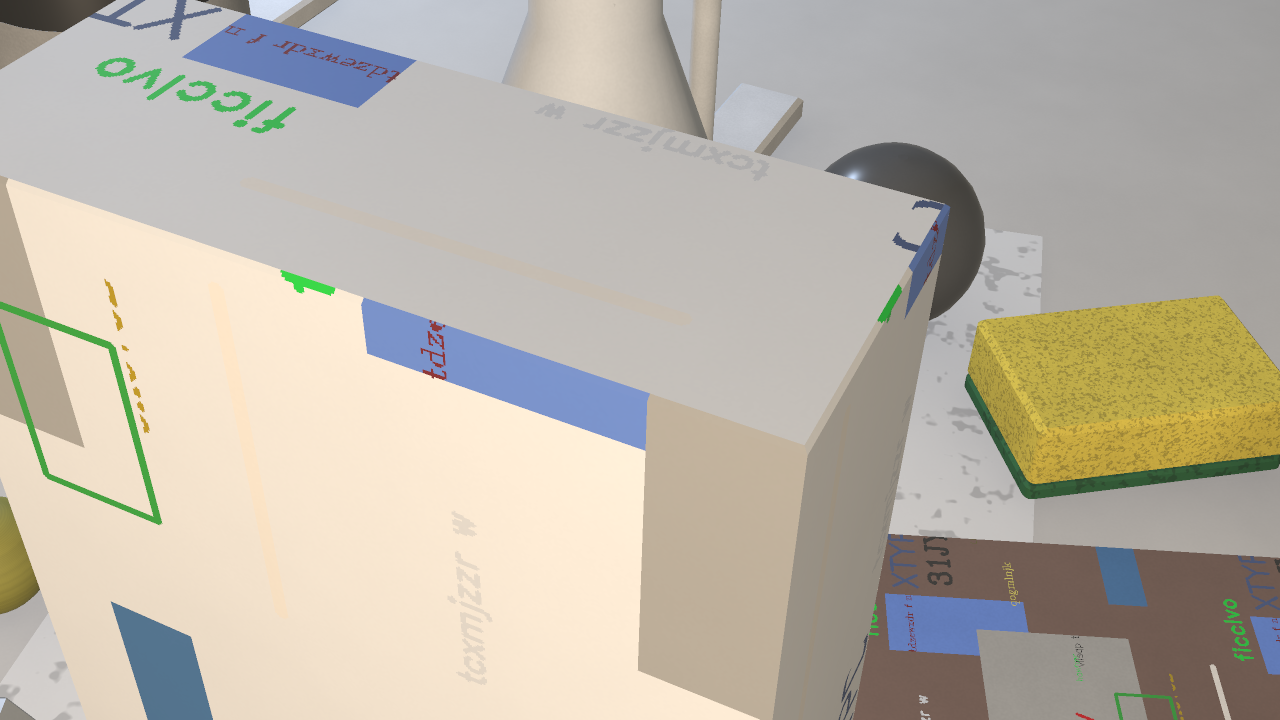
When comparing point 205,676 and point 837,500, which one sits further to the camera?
point 205,676

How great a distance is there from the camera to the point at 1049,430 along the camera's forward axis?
46.2 cm

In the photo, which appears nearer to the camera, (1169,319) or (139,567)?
(139,567)

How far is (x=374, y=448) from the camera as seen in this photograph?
8.97 inches

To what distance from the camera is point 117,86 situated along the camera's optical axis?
0.826 feet

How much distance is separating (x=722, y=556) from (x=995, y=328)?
315 mm

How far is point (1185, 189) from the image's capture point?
62.5 cm

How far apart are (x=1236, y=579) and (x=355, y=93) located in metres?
0.29

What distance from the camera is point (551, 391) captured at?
202 mm

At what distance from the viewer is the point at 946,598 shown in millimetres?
406

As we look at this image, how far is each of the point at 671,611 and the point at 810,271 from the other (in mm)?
54

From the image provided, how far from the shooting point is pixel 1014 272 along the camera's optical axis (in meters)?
0.57

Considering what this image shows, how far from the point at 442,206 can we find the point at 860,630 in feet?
0.39

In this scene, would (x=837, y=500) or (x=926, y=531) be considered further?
(x=926, y=531)

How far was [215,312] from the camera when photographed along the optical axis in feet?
0.74

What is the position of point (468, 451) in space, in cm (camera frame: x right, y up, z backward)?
(-2.5, -1.3, -21.8)

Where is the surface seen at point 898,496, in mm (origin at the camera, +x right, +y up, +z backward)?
(83, -44, -481)

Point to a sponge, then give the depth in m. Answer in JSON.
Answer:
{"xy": [1125, 396], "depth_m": 0.475}
